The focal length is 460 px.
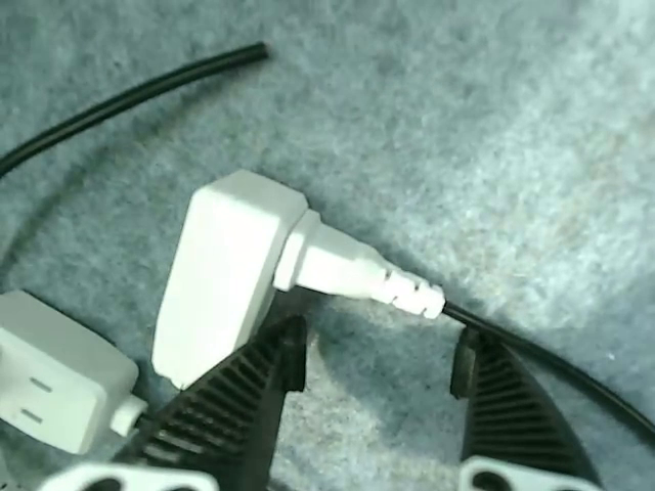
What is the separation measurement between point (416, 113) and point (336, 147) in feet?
0.069

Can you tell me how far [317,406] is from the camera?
0.136 m

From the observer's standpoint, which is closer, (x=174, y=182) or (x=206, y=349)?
(x=206, y=349)

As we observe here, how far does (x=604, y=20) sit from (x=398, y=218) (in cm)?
6.1

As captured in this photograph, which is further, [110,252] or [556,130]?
[110,252]

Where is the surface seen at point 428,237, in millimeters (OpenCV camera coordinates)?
(23, -2, 116)

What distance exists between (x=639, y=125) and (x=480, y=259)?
45 mm

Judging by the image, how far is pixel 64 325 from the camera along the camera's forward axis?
0.471 ft

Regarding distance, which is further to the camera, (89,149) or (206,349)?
(89,149)

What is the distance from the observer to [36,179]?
13.6cm

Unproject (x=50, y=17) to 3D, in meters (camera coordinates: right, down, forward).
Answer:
(-0.077, -0.061, 0.123)

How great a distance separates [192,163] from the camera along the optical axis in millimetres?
125

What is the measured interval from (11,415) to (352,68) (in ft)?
0.466

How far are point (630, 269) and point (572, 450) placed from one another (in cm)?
5.0

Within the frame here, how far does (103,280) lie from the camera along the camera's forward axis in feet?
0.461

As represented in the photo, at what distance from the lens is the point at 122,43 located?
120 mm

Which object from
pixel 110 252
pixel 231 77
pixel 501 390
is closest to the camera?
pixel 501 390

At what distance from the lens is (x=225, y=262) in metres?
0.098

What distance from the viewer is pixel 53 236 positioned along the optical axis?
0.458 ft

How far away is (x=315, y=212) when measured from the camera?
0.367 feet

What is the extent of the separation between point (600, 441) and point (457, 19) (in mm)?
111

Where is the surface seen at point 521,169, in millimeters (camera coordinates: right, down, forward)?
(43, -18, 109)

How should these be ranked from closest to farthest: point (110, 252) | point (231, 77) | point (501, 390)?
point (501, 390), point (231, 77), point (110, 252)
